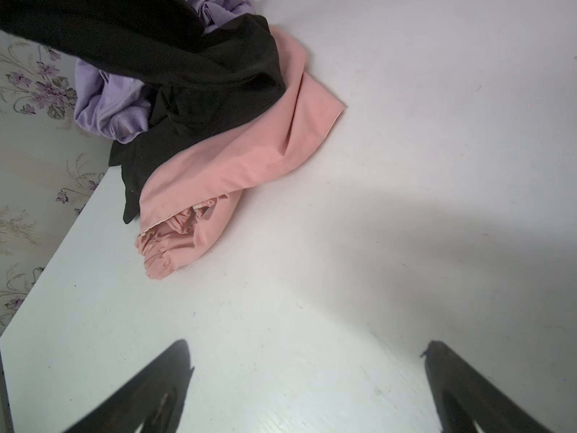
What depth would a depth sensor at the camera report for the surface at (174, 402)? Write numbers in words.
nine centimetres
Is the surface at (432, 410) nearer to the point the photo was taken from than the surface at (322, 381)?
yep
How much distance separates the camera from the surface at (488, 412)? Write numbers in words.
six centimetres
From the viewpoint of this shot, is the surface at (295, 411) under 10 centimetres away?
nope
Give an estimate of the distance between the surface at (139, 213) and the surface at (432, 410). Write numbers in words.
forty centimetres
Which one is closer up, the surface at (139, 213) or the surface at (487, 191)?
the surface at (487, 191)
